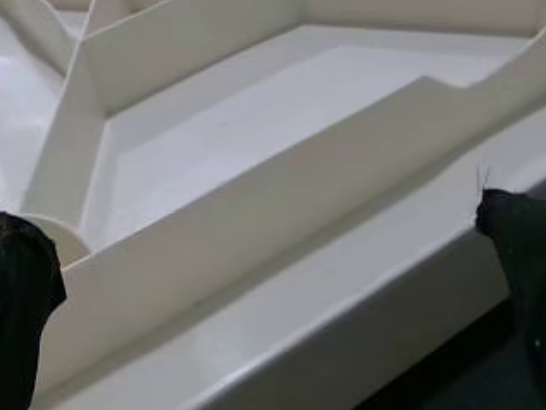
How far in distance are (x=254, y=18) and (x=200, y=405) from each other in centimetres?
16.1

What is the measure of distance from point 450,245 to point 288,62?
11.9cm

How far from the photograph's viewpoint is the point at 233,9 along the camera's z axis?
0.781 feet

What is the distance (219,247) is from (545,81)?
100mm

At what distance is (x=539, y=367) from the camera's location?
0.299ft

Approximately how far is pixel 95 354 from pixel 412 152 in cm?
8.9

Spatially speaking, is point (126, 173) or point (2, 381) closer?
point (2, 381)

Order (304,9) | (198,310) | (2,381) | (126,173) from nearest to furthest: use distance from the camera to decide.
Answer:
(2,381) → (198,310) → (126,173) → (304,9)

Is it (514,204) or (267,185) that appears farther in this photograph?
(267,185)

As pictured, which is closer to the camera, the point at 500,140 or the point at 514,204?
the point at 514,204

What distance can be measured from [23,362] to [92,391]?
5.6 centimetres

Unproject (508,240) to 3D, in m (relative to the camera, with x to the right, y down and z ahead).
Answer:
(0.033, 0.005, 0.099)

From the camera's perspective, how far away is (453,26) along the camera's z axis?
0.23 metres

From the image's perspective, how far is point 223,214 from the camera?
0.15 m

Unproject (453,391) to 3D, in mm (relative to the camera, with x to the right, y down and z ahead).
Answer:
(39, 41, 156)

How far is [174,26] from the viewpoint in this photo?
228 mm

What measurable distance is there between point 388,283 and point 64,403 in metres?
0.07

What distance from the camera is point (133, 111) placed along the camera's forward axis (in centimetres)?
22.7

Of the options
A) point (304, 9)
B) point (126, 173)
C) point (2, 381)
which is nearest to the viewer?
point (2, 381)

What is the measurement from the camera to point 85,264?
14.0 centimetres

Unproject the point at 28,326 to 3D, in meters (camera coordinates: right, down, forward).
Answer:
(-0.032, 0.016, 0.089)

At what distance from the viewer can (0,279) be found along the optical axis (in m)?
0.08

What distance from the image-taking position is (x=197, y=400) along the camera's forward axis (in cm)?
11.9
